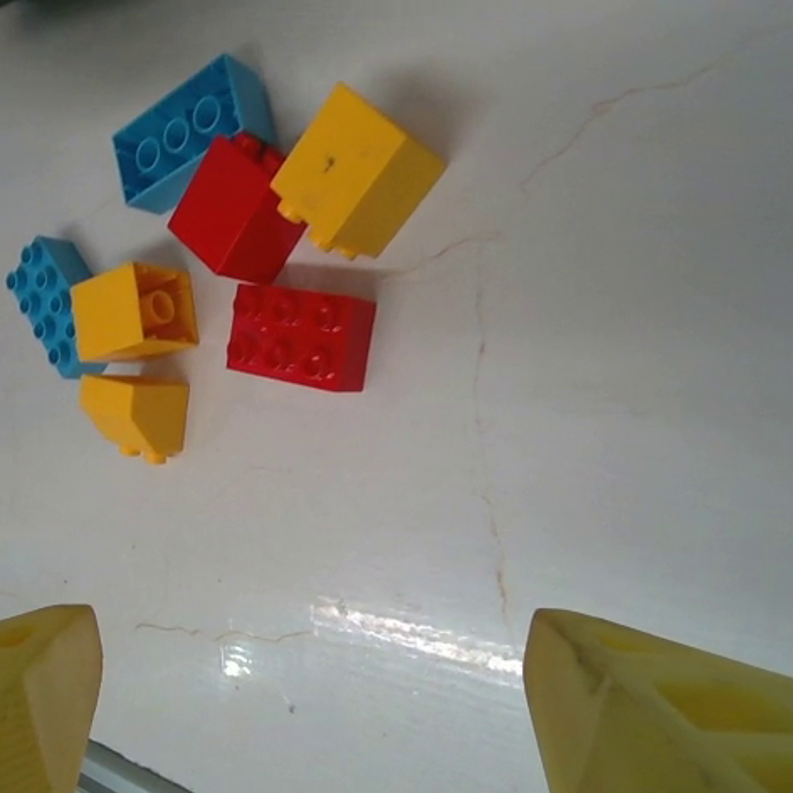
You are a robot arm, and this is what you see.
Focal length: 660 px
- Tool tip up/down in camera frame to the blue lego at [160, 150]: Up.
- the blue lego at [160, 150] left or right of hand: Left.
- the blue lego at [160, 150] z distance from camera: 25.5 cm.
